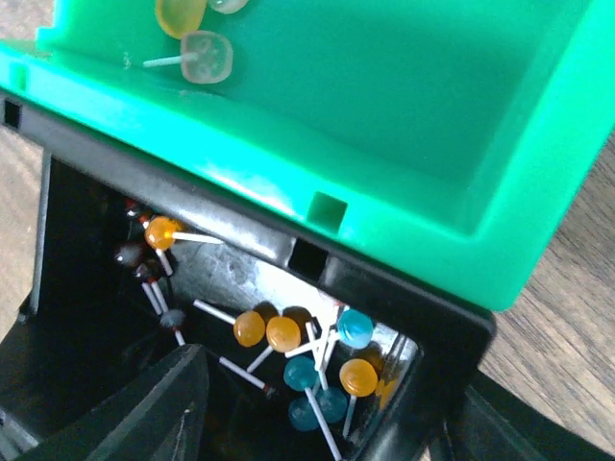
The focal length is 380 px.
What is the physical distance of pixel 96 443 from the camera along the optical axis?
52 millimetres

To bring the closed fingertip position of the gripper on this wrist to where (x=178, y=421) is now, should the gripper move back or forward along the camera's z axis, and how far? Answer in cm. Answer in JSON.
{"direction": "back", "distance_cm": 1.7}

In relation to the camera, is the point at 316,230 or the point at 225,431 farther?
the point at 225,431

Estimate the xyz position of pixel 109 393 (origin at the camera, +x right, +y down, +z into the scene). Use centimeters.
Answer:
(-8.1, 6.7, 15.2)

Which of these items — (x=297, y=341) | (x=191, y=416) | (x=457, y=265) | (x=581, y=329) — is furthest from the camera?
(x=297, y=341)

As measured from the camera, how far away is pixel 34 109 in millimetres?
94

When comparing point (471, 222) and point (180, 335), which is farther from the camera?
point (180, 335)

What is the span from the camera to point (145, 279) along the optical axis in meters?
0.183

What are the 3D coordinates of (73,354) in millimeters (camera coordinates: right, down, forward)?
(-102, 54, 162)

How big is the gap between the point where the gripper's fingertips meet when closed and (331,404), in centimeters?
7.4

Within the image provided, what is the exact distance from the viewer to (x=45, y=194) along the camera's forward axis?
6.01 inches

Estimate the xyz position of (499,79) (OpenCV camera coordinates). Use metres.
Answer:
(0.061, -0.048, 0.118)

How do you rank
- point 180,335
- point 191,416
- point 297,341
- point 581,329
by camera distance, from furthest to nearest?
point 180,335, point 297,341, point 581,329, point 191,416

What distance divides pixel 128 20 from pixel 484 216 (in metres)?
0.152

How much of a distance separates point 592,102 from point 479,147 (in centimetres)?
7.2

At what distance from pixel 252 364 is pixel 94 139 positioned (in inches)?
5.01

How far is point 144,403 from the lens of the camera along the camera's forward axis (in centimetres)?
6.4

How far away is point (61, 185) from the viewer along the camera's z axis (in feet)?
0.508

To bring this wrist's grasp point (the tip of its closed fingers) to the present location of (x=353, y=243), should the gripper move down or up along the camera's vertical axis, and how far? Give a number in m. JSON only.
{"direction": "up", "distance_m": 0.032}

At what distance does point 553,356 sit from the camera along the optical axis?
132 millimetres

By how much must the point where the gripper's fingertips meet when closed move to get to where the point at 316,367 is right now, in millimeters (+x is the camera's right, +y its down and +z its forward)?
(3, 24, 64)

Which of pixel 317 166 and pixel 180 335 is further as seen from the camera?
pixel 180 335

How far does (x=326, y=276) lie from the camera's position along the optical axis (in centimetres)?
7.1

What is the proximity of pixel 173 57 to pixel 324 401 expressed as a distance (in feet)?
0.514

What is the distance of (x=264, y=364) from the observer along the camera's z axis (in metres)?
0.177
